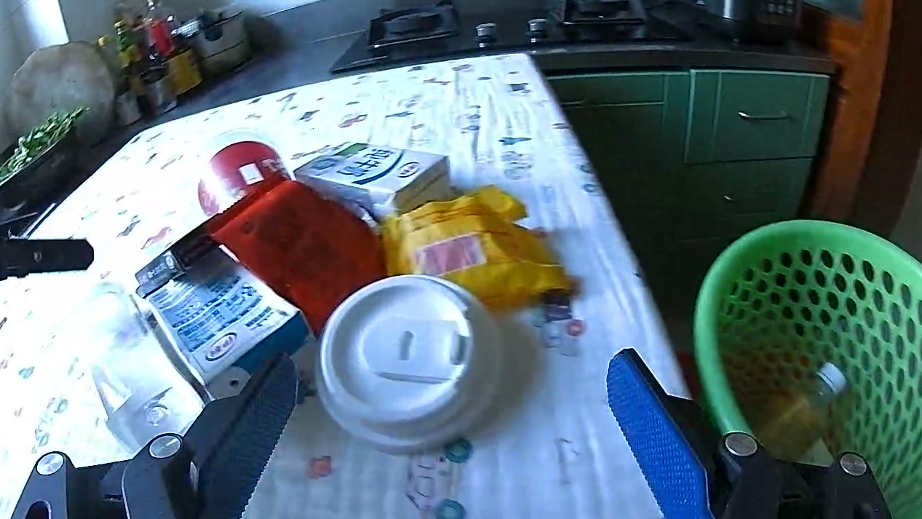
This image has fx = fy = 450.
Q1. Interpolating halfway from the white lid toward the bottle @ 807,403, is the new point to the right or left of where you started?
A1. right

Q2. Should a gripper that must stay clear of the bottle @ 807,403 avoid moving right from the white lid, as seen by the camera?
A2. yes

